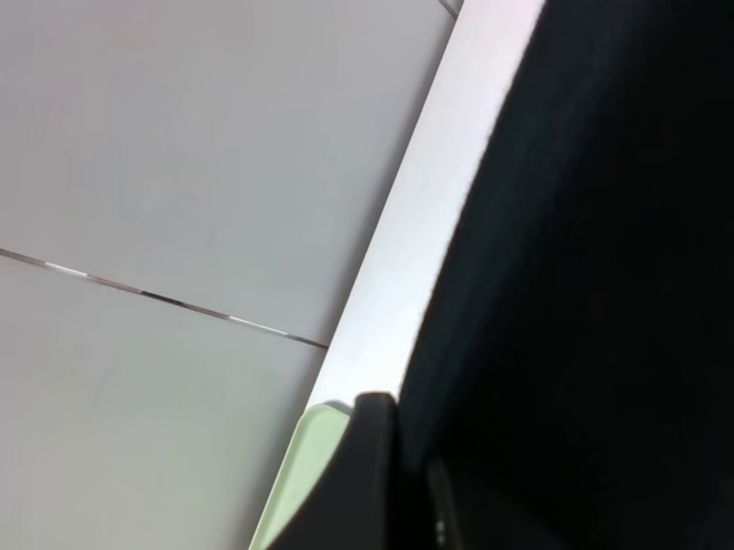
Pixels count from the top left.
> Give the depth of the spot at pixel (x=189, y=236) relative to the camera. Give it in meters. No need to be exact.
0.66
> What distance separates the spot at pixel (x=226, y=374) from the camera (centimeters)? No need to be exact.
73
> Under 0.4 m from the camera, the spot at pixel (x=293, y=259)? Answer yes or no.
No
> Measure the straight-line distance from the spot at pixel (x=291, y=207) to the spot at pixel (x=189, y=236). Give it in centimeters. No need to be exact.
12
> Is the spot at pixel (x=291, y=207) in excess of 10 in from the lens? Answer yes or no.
Yes
